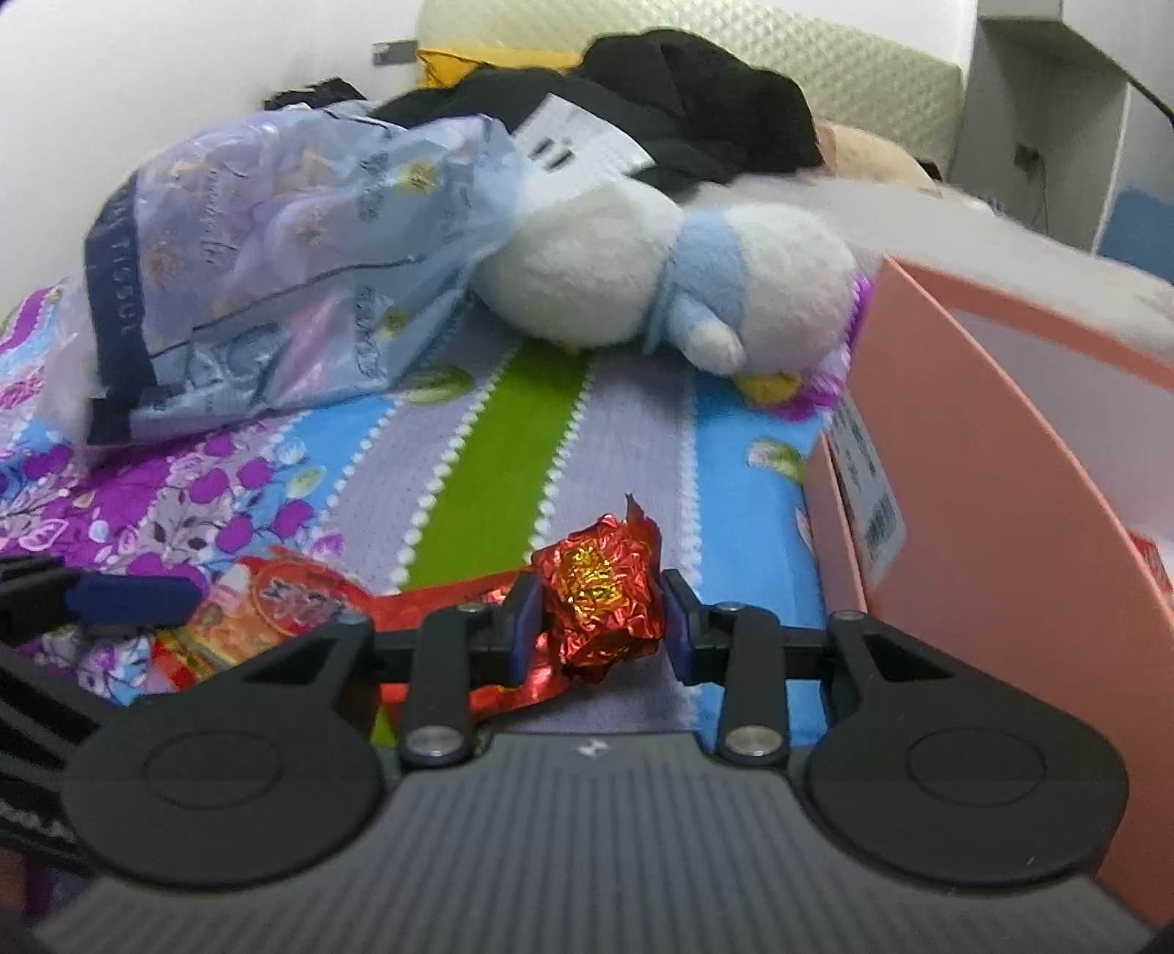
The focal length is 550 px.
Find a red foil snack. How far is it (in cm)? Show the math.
Pixel: (601, 574)
Opposite edges: (550, 622), (658, 565)
Size in the image = √((658 − 550)² + (622 − 565)²) = 122 px
Real size ≈ 3.2 cm
Distance from the camera = focal length × real size ÷ size in the image = 550 × 3.2 ÷ 122 = 14.4 cm
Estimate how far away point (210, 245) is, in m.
0.21
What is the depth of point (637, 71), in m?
0.61
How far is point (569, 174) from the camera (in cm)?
25.7
